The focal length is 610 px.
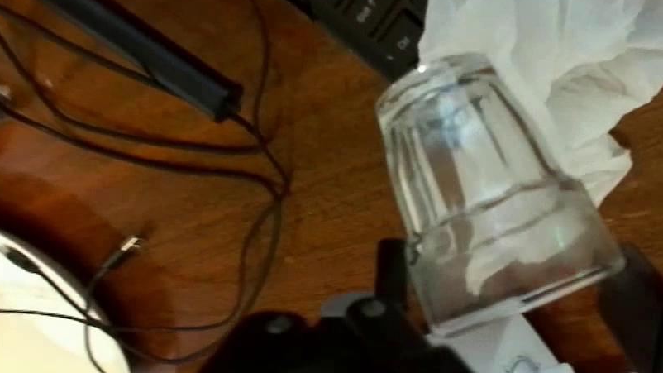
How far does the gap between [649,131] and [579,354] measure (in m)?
0.143

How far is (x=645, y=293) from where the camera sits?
13.0cm

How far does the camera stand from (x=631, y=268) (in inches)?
5.52

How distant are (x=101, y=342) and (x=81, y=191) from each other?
0.121 m

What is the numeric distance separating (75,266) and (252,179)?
20.1 centimetres

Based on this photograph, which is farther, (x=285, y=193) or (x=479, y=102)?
(x=285, y=193)

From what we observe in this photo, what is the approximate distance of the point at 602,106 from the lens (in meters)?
0.239

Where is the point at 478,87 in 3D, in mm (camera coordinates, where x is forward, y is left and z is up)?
(171, -42, 28)

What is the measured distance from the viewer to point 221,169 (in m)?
0.371

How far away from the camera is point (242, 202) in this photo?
14.88 inches

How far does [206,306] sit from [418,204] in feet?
1.039

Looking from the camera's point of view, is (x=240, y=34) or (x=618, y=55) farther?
(x=240, y=34)

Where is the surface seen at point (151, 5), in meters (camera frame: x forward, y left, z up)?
(0.331, 0.093, 0.094)

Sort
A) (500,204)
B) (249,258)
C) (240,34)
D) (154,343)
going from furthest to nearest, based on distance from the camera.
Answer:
(154,343)
(249,258)
(240,34)
(500,204)

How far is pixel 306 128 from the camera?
1.082ft

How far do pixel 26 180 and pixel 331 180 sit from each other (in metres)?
0.243

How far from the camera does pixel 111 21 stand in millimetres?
284

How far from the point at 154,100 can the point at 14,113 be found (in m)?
0.112

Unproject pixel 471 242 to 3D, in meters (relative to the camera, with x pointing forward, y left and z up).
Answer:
(0.153, -0.036, -0.014)

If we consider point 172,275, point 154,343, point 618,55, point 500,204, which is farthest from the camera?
point 154,343

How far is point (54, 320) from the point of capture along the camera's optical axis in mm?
512

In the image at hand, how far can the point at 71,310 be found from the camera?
1.565 feet

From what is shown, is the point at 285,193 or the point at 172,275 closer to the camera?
the point at 285,193
